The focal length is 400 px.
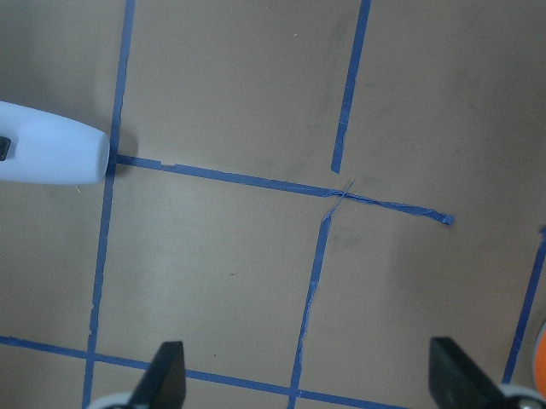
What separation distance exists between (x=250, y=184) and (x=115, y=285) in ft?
0.641

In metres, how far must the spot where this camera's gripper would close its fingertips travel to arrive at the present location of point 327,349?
0.317

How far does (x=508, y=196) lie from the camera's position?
1.387 ft

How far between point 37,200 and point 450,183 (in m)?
0.458

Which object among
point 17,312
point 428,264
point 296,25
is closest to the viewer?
point 296,25

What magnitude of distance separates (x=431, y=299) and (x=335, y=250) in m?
0.121

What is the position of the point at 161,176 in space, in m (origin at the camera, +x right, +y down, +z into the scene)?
(-0.124, -0.032, 0.438)

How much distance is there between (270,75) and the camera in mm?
418

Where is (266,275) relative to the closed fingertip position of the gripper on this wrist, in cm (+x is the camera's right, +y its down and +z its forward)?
(-2.1, 2.1, 28.6)

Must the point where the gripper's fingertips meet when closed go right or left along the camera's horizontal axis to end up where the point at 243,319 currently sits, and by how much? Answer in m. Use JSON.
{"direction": "left", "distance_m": 0.047}

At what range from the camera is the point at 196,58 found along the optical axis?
0.419m

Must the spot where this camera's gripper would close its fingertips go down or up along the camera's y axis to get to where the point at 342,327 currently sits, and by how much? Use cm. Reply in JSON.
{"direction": "down", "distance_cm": 8.1}

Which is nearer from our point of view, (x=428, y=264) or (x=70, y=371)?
(x=428, y=264)

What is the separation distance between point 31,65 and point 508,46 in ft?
1.652

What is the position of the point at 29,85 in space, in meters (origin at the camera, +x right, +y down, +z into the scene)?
(-0.268, -0.132, 0.433)

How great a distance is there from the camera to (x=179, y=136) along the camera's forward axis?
43.1 centimetres

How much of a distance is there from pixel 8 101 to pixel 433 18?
464 mm

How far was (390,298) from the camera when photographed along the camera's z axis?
443 millimetres

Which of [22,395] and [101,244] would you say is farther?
[22,395]

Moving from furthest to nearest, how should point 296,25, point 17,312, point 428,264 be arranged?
point 17,312
point 428,264
point 296,25

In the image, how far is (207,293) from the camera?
453 millimetres

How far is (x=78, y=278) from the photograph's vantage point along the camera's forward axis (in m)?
0.457

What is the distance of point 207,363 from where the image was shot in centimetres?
46.3

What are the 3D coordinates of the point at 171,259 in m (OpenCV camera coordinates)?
(-0.117, 0.061, 0.449)

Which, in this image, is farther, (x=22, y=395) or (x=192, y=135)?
(x=22, y=395)

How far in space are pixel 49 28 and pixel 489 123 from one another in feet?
1.569

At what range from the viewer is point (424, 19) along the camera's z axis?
0.403 metres
